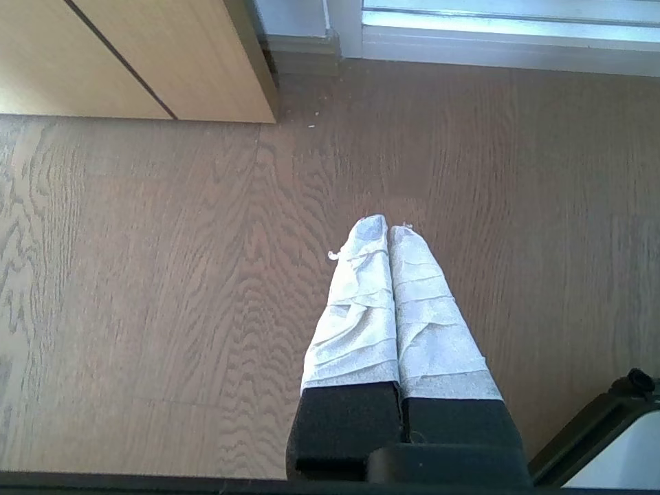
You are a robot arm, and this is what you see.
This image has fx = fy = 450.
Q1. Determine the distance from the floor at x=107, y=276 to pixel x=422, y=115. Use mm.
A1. Close to 531 mm.

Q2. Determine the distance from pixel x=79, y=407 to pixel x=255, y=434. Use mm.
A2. Close to 256 mm.

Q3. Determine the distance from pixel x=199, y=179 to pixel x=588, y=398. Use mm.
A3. Close to 638 mm.

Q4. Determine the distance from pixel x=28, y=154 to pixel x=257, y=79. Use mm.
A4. Close to 417 mm.

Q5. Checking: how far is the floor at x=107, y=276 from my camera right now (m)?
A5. That's 0.673 m.

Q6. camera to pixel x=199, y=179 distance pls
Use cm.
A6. 69.2 cm from the camera.

